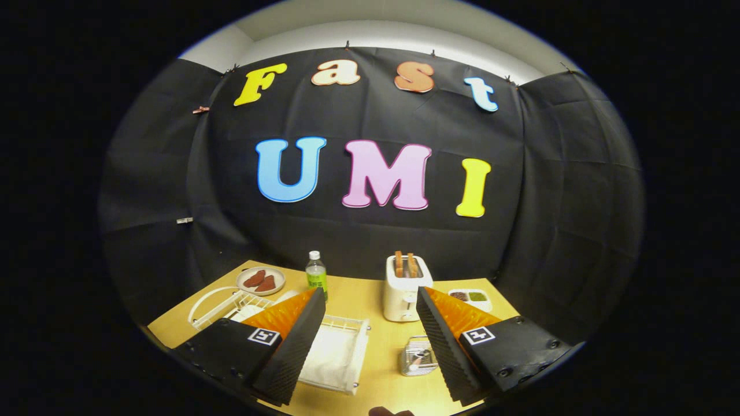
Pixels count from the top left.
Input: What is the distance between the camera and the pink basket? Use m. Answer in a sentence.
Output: I can't tell, because I don't see any pink basket.
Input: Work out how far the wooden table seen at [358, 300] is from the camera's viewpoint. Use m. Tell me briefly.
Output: Around 0.585 meters.
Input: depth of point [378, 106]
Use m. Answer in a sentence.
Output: It's roughly 0.689 meters from the lens.
